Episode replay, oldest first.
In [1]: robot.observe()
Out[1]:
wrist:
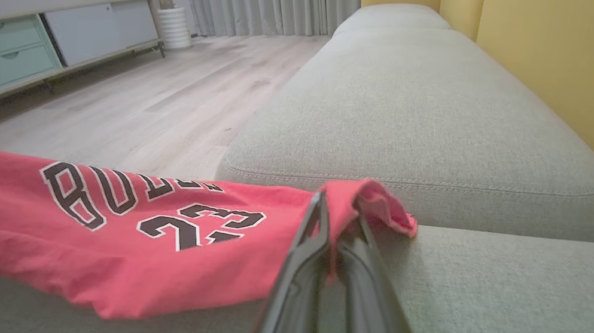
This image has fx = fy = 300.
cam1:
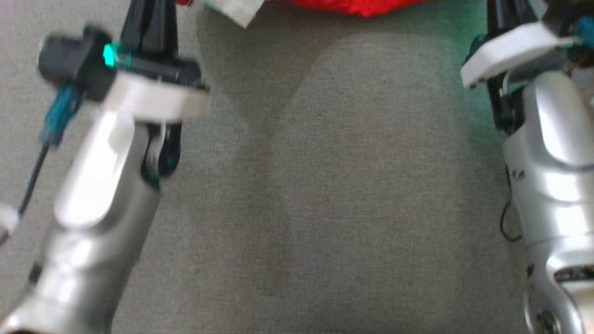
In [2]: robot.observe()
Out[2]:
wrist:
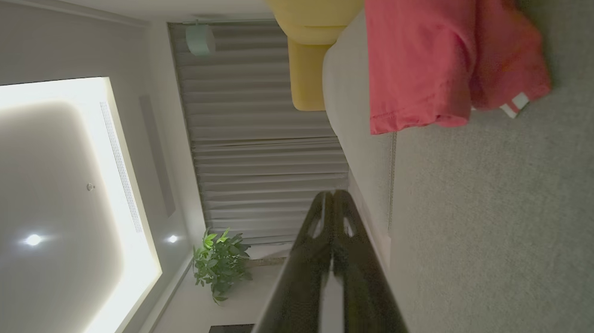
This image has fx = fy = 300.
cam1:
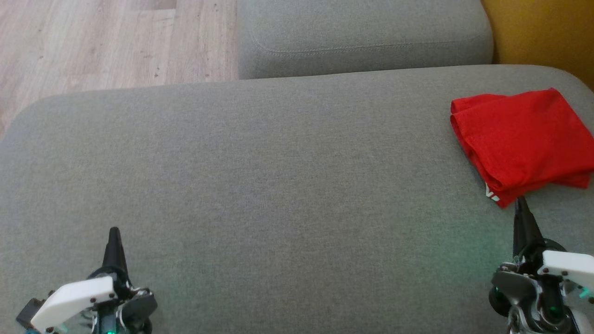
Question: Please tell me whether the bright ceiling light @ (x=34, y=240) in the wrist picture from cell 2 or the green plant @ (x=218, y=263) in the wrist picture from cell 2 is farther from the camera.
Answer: the green plant

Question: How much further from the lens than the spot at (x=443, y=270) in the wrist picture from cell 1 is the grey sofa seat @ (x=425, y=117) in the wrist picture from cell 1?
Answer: ~0.8 ft

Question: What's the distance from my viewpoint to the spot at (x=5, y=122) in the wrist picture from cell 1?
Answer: ~5.7 ft

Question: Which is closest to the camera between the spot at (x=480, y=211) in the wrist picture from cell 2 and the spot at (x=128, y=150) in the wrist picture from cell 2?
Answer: the spot at (x=480, y=211) in the wrist picture from cell 2

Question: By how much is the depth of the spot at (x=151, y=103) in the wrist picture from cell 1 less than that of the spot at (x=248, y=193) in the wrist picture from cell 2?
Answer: 8.0 ft

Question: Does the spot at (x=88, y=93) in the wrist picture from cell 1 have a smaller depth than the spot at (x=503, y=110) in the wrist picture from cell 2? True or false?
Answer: false

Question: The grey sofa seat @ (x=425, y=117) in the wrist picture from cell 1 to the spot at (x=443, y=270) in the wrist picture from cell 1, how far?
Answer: ~0.9 ft

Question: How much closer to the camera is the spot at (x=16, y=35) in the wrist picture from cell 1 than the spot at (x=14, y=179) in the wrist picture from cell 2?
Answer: 1.6 ft

